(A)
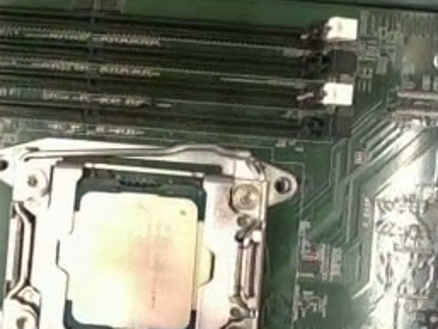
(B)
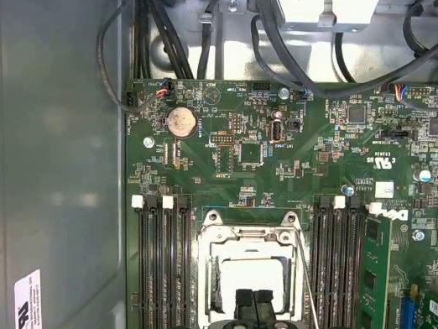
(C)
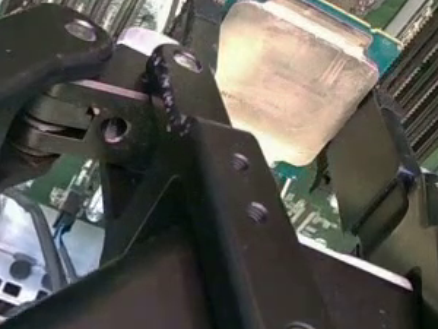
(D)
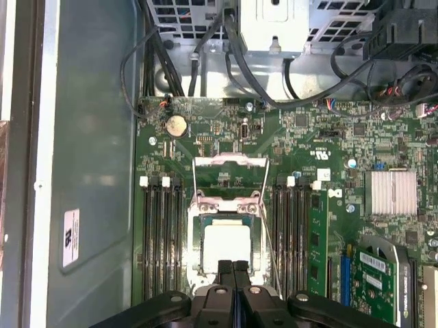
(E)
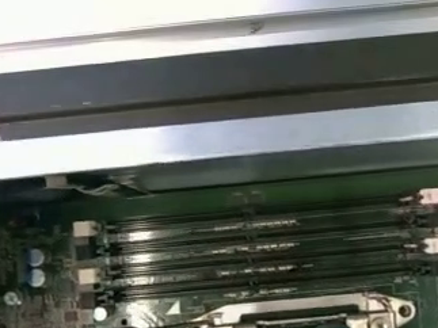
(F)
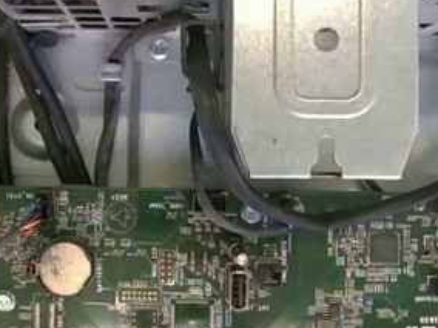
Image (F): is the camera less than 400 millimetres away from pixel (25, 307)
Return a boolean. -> true
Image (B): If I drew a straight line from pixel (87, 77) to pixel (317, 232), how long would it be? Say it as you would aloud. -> one hundred seventy-seven millimetres
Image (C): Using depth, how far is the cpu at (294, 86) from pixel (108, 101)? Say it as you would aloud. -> fifty-seven millimetres
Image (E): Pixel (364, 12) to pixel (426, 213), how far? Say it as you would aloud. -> one hundred fourteen millimetres
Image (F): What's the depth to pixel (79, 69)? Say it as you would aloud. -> two hundred fifty millimetres
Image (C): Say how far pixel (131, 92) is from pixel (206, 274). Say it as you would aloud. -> forty-three millimetres
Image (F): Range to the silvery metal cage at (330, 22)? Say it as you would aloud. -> one hundred fifty-seven millimetres
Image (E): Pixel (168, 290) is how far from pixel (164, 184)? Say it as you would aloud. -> forty-seven millimetres
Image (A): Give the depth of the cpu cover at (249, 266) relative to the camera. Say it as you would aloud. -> two hundred twenty-one millimetres
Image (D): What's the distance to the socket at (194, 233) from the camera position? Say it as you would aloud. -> two hundred sixty-two millimetres
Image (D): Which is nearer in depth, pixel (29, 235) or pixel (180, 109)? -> pixel (29, 235)
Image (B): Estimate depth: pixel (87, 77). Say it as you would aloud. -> one hundred eighty-five millimetres
